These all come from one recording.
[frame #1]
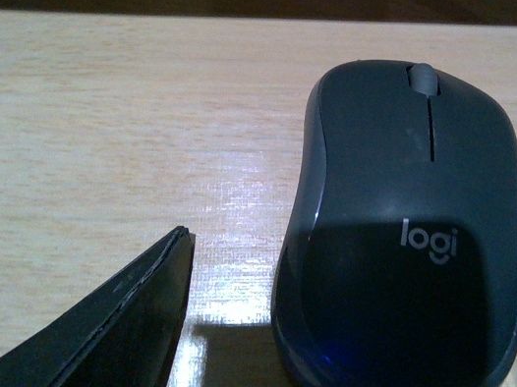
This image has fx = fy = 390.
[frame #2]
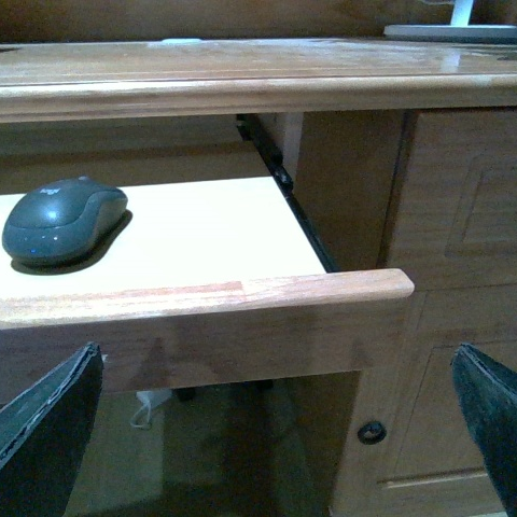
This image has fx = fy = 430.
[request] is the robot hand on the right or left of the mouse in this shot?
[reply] right
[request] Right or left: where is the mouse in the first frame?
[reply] right
